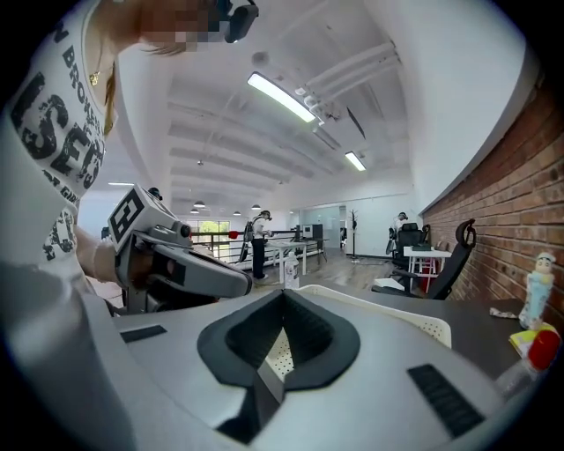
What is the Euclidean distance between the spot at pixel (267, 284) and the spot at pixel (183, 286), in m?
Approximately 2.667 meters.
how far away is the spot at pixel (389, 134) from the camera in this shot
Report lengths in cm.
Estimated at 223.5 centimeters.
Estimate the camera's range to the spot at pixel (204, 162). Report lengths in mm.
4164 millimeters, roughly.
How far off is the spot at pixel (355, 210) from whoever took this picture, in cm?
Around 461.3 centimeters.
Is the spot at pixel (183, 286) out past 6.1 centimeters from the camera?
Yes.
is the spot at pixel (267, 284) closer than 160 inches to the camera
Yes.
